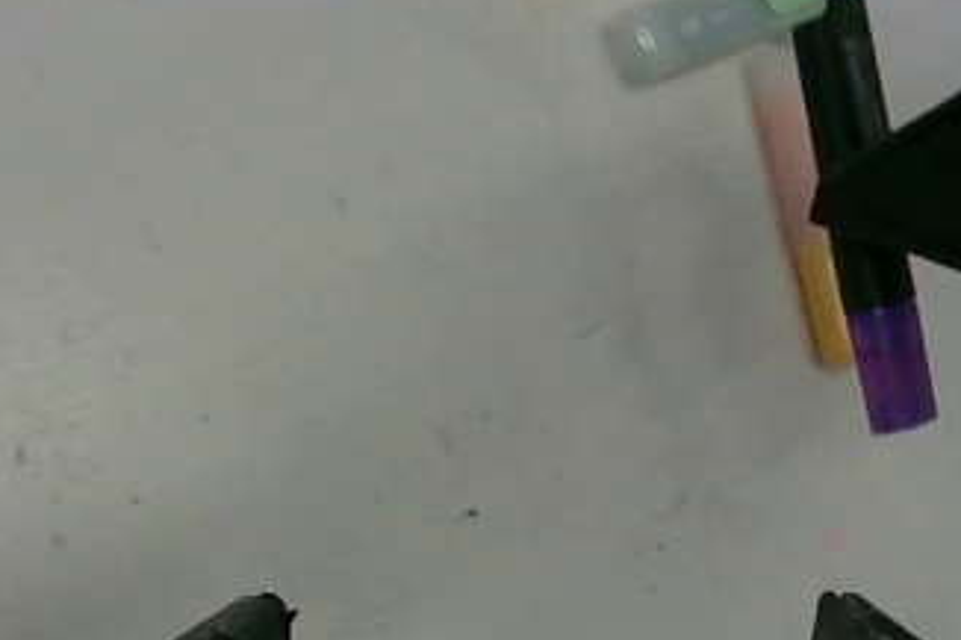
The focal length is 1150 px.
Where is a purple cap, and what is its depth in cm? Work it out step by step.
Position in the image: (888, 334)
Endpoints: (881, 306), (906, 428)
Size in pixels = √((906 − 881)² + (428 − 306)²) = 125 px
Real size ≈ 3.1 cm
Distance from the camera = focal length × real size ÷ size in pixels = 1150 × 3.1 ÷ 125 = 28.5 cm
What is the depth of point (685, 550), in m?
0.344
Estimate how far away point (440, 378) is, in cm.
30.0
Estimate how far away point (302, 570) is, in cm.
26.2
